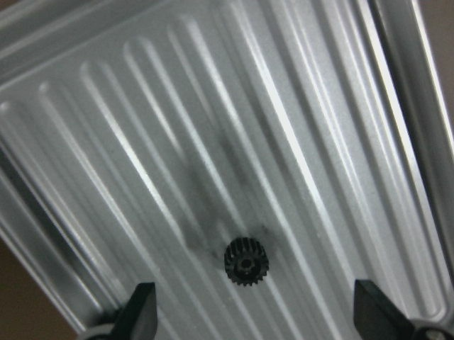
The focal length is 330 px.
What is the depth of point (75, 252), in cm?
16.3
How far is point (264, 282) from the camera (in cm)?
17.8
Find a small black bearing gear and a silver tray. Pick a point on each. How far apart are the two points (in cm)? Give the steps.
Small black bearing gear: at (245, 262), depth: about 16.6 cm
Silver tray: at (297, 105), depth: about 15.2 cm
Offset across the image: about 8.0 cm
Depth offset = 16.6 - 15.2 = 1.4 cm
Straight-line distance = sqrt(offset across the image^2 + depth offset^2) = sqrt(8.0^2 + 1.4^2) = 8.1 cm
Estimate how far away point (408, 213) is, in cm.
17.4
